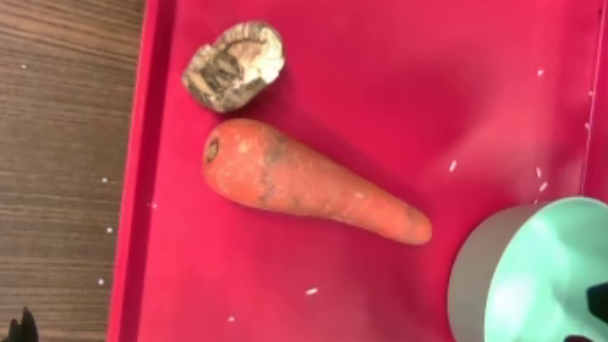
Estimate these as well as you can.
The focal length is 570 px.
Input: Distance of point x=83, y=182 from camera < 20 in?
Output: Yes
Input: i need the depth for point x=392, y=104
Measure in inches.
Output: Its depth is about 11.9 in.
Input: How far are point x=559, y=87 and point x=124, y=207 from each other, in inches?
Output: Roughly 10.5 in.
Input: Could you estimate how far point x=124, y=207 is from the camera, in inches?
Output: 9.6 in from the camera.
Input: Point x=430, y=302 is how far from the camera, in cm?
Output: Somewhere near 32.2 cm.
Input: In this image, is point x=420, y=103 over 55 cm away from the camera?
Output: No
